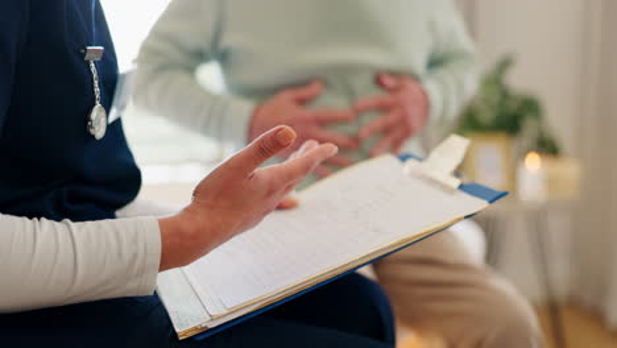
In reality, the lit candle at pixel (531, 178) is 4.9 cm wide.
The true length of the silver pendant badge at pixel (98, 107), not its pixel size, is 7.3 cm.
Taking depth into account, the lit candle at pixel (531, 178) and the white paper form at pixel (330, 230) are 97.0 cm apart.
